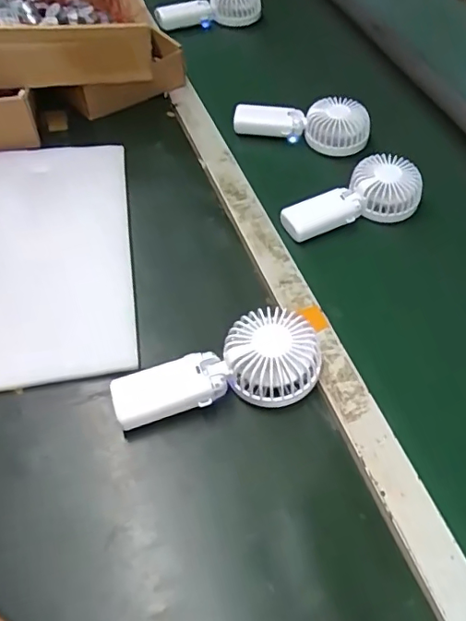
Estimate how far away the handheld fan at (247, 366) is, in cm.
46.4
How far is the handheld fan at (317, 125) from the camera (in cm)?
74.5
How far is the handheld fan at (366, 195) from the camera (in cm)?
63.8
